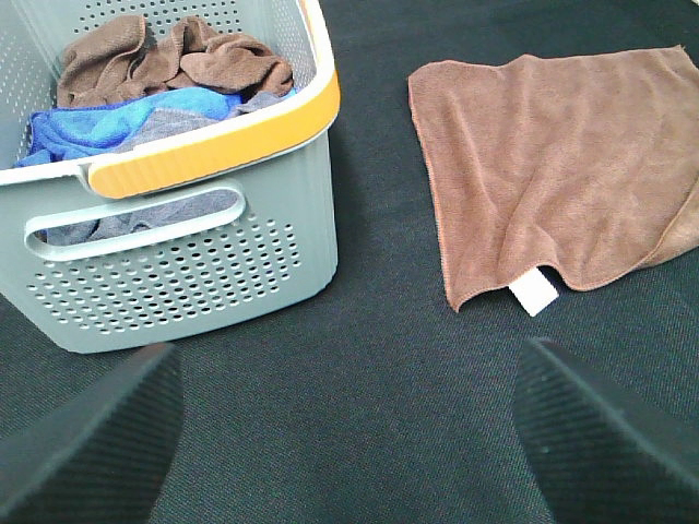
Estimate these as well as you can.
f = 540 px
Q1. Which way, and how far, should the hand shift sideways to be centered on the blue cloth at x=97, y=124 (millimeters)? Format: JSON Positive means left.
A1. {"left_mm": 215}

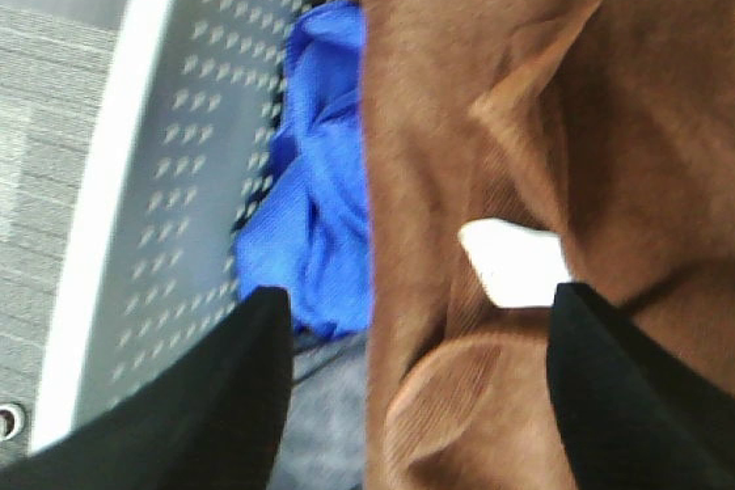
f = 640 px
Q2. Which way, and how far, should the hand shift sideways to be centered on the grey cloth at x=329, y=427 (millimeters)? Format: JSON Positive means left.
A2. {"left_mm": 31}

